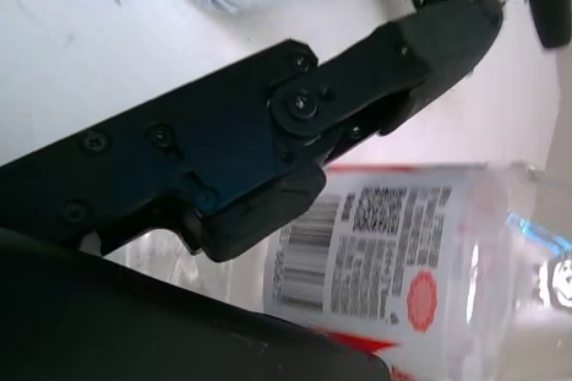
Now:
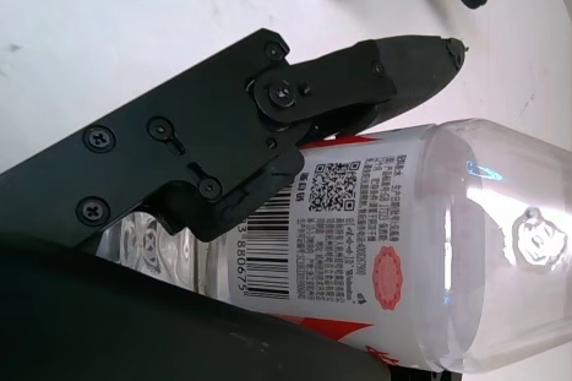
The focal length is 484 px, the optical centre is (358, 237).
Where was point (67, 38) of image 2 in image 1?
out of view
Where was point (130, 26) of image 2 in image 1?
out of view
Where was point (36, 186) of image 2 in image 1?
on the gripper
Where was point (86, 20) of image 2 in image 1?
out of view
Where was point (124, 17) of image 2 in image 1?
out of view
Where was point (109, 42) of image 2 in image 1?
out of view
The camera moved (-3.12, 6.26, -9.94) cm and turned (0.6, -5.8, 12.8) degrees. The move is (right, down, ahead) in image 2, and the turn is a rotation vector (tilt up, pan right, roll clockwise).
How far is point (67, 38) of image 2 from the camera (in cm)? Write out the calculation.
In image 1: out of view, so can't triangulate
Depth by eye ≈ 15.8 cm
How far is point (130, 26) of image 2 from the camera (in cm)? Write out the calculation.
In image 1: out of view, so can't triangulate
Depth by eye ≈ 17.6 cm
